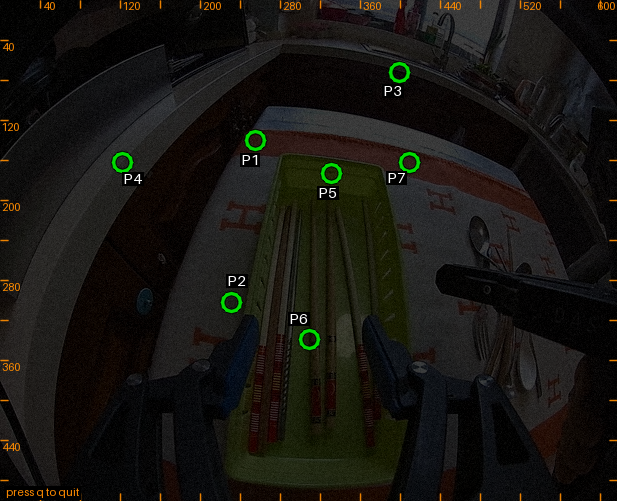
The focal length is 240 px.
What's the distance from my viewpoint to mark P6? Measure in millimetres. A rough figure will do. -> It's about 191 millimetres away.
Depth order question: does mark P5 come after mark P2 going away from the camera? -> yep
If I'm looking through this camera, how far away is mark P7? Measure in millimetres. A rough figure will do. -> Approximately 345 millimetres.
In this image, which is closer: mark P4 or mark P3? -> Looks like mark P4.
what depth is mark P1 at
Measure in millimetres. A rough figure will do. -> It's roughly 337 millimetres from the lens.
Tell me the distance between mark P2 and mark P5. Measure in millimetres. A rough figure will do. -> 179 millimetres or so.
